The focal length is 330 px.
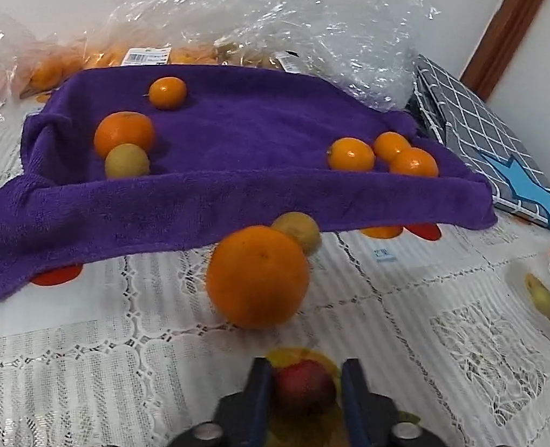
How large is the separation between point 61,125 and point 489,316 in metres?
0.30

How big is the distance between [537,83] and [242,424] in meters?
0.77

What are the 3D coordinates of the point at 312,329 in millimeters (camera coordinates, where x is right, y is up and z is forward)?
(17, -48, 146)

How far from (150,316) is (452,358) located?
0.15 m

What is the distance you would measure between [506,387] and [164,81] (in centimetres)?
34.1

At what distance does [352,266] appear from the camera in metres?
0.18

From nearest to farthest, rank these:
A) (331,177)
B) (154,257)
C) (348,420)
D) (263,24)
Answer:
1. (348,420)
2. (154,257)
3. (331,177)
4. (263,24)

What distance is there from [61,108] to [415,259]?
26.8 cm

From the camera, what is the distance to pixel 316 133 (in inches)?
11.71

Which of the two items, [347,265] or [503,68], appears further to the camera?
[503,68]

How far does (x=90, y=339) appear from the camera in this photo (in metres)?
0.12

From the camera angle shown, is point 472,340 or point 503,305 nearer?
point 472,340

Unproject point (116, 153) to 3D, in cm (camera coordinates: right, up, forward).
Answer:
(-8.9, 4.2, 17.0)

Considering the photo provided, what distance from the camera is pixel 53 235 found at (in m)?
0.13

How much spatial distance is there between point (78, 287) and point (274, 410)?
0.10 m

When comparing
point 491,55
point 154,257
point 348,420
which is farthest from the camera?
point 491,55

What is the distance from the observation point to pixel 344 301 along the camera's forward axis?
164 mm

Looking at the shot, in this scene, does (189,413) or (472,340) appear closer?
(189,413)

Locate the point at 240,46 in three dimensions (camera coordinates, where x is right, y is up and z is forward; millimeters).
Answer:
(-47, 230, 385)

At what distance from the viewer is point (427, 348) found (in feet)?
0.49

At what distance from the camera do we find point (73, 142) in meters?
0.19

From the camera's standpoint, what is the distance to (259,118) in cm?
30.0

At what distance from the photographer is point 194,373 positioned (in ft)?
0.38
